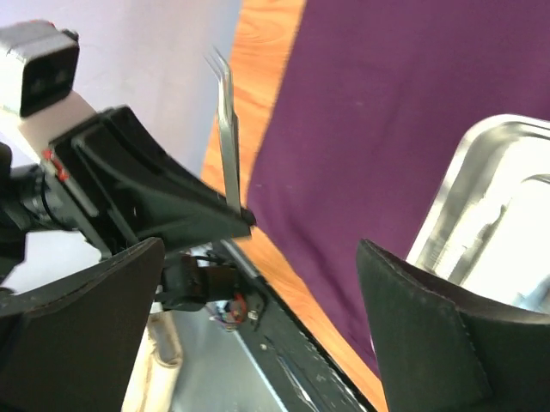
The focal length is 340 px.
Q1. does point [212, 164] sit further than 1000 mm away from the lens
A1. No.

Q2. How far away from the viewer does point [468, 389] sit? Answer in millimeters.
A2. 67 mm.

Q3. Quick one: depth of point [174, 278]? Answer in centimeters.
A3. 51.3 cm.

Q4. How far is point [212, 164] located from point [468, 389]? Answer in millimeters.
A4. 687 mm.

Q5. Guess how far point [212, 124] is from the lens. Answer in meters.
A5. 0.761 m.

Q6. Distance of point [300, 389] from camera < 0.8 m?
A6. Yes.

